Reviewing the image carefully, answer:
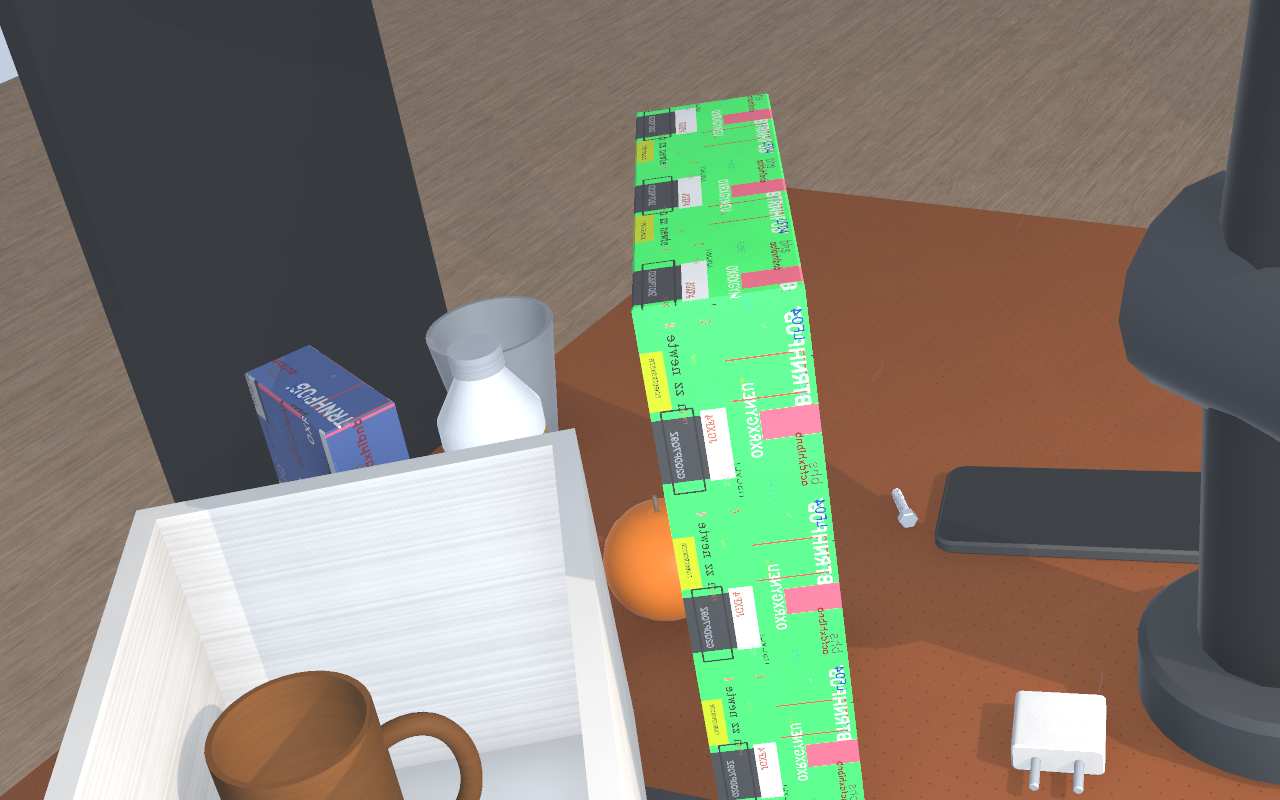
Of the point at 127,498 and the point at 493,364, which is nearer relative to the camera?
the point at 493,364

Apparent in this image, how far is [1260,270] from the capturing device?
1.994ft

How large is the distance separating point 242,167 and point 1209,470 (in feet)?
6.205

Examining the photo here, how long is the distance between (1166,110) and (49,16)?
252.8 centimetres

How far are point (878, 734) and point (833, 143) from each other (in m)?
3.117

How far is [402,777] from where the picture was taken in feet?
2.553

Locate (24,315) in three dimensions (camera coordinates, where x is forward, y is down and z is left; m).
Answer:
(3.629, -0.194, 1.411)

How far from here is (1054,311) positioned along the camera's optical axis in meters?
1.086

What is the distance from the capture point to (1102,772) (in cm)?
71.2

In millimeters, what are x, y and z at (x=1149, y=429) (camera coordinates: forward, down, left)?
(945, 18, -304)

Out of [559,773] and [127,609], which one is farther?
[559,773]

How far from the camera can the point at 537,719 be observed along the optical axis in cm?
77.8

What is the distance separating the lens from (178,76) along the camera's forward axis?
2.211 metres

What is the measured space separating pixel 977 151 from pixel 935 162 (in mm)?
103

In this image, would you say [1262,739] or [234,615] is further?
[234,615]

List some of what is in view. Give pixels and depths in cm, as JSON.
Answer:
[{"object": "charger", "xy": [1059, 735], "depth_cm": 71.8}, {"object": "bolt", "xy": [905, 513], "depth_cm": 89.4}]

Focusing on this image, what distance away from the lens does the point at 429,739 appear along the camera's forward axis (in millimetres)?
777

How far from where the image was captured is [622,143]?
156.60 inches
